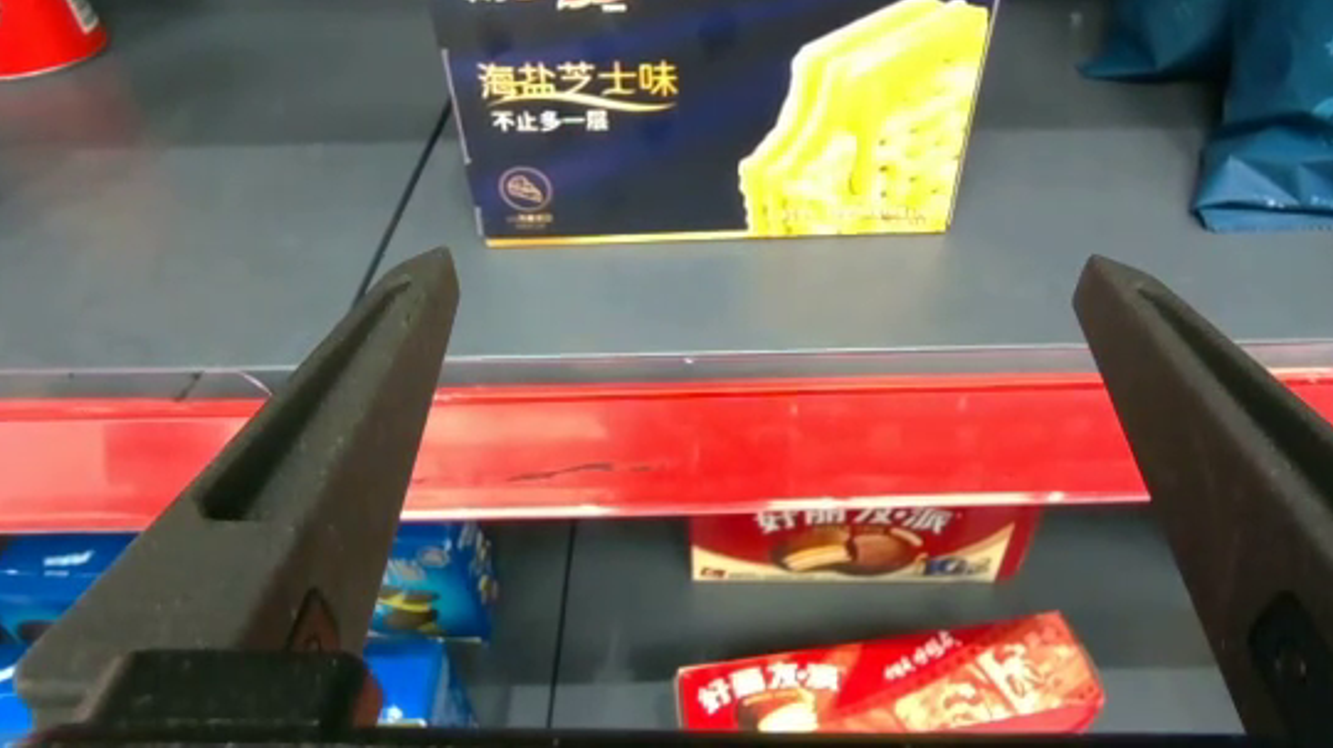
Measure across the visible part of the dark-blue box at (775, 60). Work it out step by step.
Actual size ≈ 20.5 cm
Endpoints: (444, 71), (985, 54)
Size in pixels = √((985 − 444)² + (71 − 54)²) = 541 px
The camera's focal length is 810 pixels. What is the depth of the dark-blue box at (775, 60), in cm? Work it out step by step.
Depth = focal length × actual size ÷ size in pixels = 810 × 20.5 ÷ 541 = 30.7 cm
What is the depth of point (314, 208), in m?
0.350
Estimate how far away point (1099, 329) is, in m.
0.121
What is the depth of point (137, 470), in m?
0.286
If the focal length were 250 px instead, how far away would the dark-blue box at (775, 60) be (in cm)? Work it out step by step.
Depth = focal length × actual size ÷ size in pixels = 250 × 20.5 ÷ 541 = 9.5 cm
